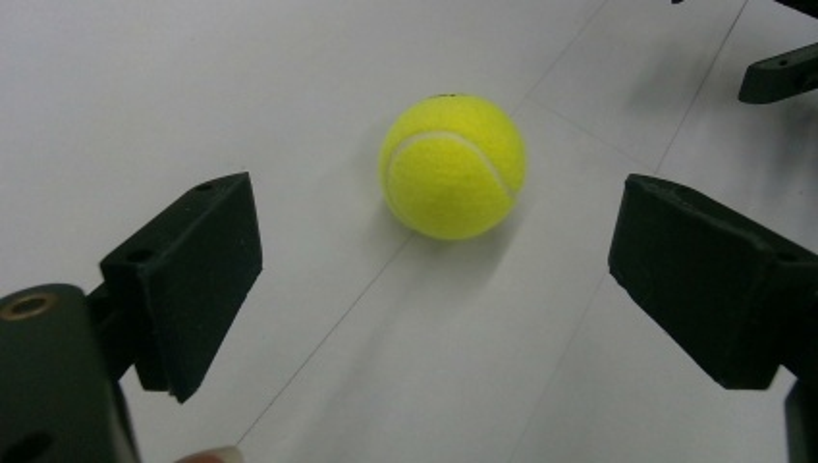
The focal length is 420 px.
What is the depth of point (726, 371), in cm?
7.0
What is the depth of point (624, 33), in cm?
32.1
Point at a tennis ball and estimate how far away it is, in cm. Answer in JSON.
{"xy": [452, 149], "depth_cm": 16.6}
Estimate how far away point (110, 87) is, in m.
0.24
